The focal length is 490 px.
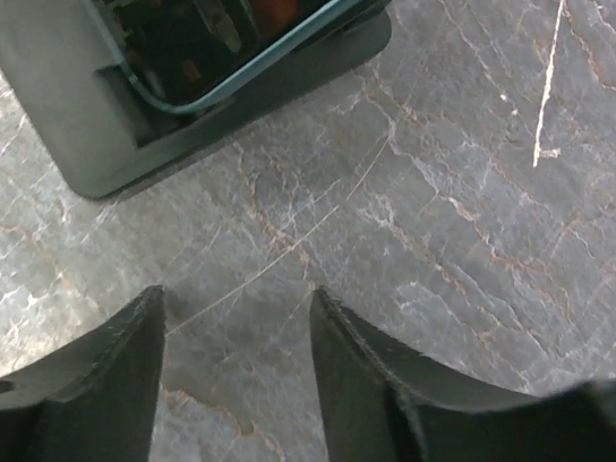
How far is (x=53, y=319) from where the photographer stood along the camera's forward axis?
0.469 feet

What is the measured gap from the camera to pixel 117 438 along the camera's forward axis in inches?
3.32

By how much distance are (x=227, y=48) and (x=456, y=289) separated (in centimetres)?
13.6

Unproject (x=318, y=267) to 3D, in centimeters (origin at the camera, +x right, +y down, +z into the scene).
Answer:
(0.3, 1.3, 16.8)

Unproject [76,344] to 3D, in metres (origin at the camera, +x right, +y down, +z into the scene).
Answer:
(-0.046, 0.023, 0.092)

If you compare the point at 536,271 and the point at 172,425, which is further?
the point at 536,271

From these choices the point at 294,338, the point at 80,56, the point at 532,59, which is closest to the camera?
the point at 80,56

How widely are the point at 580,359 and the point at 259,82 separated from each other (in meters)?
0.16

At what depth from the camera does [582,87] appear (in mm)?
196

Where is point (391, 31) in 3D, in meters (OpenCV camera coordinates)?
(0.027, -0.066, 0.167)

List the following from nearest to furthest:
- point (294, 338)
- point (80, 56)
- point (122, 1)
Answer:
1. point (122, 1)
2. point (80, 56)
3. point (294, 338)

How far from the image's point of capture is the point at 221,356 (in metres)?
0.16

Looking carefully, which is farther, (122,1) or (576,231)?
(576,231)

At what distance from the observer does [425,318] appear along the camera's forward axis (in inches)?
7.13

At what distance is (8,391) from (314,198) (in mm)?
116

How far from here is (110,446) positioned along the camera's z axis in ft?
0.26

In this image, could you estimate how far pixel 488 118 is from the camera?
185 millimetres

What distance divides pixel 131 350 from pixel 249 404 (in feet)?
0.25

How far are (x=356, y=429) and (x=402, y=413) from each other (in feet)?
0.09

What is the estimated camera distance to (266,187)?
6.36 inches

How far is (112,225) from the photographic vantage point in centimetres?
14.7

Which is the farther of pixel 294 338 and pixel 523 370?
pixel 523 370

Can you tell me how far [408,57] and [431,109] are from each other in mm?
20
